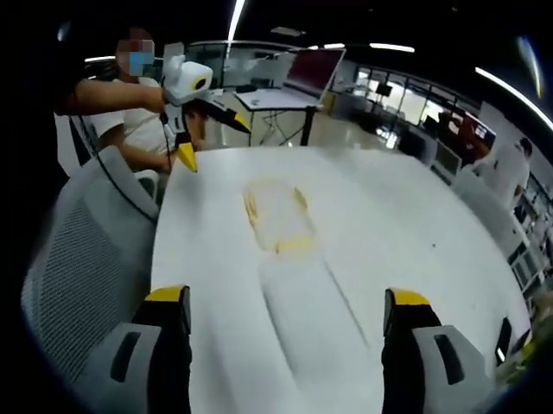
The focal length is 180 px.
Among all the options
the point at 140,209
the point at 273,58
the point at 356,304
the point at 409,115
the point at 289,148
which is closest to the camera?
the point at 356,304

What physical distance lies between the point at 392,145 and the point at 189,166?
4.512 m

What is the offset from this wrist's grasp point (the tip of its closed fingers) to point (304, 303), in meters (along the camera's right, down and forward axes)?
(0.017, 0.074, 0.101)

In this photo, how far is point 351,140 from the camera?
10.162ft

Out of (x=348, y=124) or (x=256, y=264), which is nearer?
(x=256, y=264)

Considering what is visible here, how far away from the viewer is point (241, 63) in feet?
12.840

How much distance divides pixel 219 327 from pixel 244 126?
1.079 ft

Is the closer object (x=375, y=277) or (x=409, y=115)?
(x=375, y=277)

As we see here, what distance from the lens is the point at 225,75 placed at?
158.83 inches

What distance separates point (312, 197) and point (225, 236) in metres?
0.208

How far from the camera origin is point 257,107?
0.495 m

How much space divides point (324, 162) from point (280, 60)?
5.450 meters

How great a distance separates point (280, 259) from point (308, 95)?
595 millimetres

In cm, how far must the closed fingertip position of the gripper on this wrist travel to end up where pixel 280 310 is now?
12.1

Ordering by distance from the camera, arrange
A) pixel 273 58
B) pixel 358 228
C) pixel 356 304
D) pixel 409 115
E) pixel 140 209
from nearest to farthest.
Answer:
pixel 356 304 < pixel 140 209 < pixel 358 228 < pixel 409 115 < pixel 273 58

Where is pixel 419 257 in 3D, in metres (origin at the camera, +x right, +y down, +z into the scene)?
(0.294, 0.104, 0.308)

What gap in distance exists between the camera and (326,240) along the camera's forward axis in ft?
1.044

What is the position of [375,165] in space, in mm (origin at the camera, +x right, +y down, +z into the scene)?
(345, -169, 617)

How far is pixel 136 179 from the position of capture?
259 mm

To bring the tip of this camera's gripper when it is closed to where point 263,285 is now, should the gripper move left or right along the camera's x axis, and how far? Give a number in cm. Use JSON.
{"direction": "left", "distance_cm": 4.1}

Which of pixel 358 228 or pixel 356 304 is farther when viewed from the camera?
pixel 358 228

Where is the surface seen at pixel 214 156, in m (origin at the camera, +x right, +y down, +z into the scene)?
(-0.204, -0.157, 0.495)

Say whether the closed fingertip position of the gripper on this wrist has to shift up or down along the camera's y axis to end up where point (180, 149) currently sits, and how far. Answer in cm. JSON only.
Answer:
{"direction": "up", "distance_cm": 14.7}

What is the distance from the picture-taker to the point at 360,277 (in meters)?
0.268

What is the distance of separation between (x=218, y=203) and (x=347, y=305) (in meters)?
0.297

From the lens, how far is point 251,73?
163.44 inches

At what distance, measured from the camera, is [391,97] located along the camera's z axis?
362.7 cm
